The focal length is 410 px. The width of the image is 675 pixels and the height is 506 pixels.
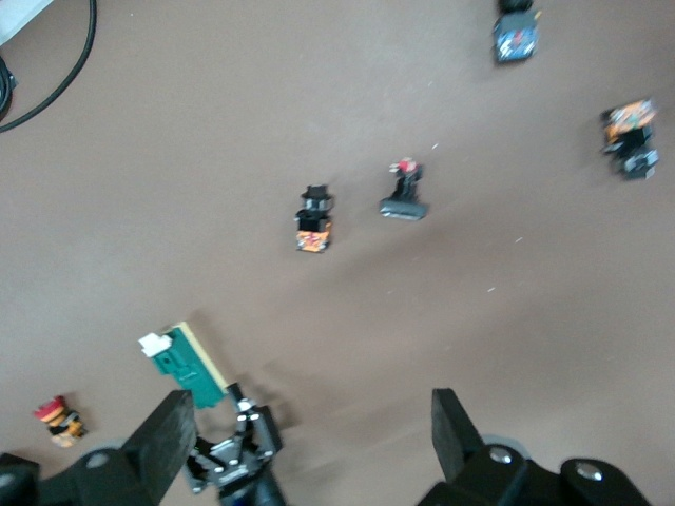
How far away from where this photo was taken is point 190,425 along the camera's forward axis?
0.487 feet

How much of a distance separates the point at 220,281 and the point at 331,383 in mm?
203

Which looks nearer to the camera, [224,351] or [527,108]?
[527,108]

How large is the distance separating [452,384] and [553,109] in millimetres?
349

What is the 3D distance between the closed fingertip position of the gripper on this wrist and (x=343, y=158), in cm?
35.5

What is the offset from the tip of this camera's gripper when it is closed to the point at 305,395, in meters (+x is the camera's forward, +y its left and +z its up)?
(0.407, 0.038, -0.138)

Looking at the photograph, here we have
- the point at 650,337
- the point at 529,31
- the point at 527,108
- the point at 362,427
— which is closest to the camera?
the point at 529,31

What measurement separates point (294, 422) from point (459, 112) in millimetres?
464

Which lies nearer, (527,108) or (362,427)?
(527,108)

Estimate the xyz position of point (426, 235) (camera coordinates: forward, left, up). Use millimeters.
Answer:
(485, -103, 23)

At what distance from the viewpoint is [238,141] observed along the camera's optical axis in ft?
1.600

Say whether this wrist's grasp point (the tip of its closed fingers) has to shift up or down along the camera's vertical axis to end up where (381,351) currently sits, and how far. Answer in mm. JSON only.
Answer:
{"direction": "down", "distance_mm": 67}

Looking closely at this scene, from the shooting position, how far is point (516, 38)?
0.394 metres

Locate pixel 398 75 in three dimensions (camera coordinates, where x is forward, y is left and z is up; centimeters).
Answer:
(44.2, -6.3, 19.5)

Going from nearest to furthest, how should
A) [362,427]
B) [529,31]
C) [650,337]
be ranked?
[529,31] → [650,337] → [362,427]

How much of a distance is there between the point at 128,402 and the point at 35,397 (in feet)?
0.540

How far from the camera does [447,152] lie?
45.6cm

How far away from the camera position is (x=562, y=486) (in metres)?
0.098

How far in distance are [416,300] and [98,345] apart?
0.466 meters

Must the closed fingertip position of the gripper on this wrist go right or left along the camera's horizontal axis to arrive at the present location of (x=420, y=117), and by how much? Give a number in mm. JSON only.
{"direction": "right", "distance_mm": 99}

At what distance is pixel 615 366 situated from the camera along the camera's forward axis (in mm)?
496

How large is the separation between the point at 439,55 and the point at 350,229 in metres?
0.214

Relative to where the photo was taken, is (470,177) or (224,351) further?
(224,351)

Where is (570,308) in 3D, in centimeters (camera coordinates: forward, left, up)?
(48.4, -27.4, -6.4)

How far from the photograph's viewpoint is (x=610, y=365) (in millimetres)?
496

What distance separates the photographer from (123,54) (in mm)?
481

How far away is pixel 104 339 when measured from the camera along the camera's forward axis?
1.949ft
